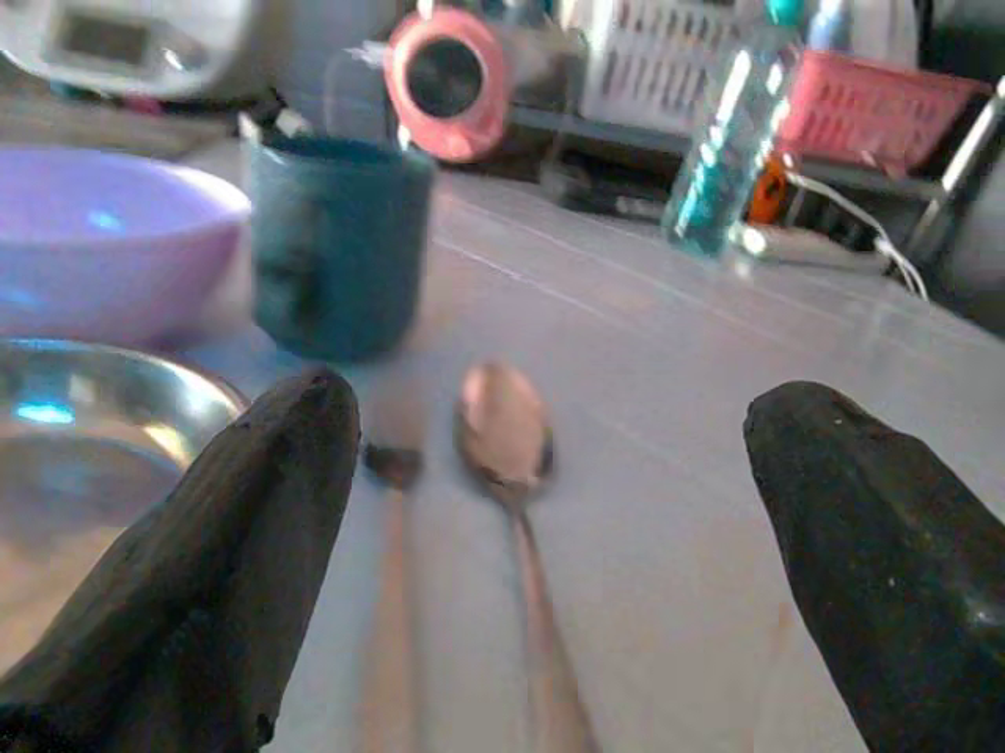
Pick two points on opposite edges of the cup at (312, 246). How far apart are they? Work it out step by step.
Physical span ≈ 7.2 cm
Edges: (252, 240), (423, 259)
Span in pixels = √((423 - 252)² + (259 - 240)²) = 172 px
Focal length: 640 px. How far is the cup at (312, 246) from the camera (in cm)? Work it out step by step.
Depth = focal length · physical span / span in pixels = 640 · 7.2 / 172 = 26.8 cm
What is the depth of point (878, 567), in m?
0.068
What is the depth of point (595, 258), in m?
0.534
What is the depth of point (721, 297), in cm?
50.8
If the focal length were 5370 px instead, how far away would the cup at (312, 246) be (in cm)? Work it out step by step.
Depth = focal length · physical span / span in pixels = 5370 · 7.2 / 172 = 224.8 cm
